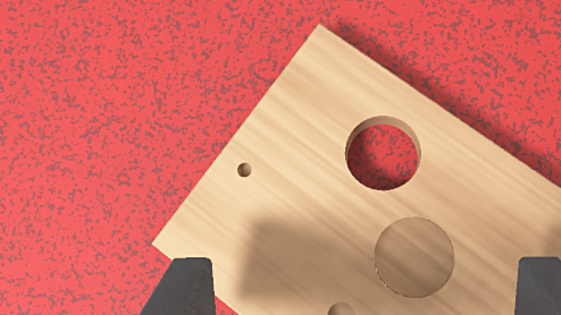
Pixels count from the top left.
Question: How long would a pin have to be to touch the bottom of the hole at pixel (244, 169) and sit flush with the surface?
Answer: about 0.2 inches

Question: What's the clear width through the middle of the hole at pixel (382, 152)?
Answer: about 0.9 inches

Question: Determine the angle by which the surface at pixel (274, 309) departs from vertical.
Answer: about 90 deg

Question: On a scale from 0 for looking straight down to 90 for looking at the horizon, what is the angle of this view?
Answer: about 12 deg

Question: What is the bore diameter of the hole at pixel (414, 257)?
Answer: about 0.9 inches

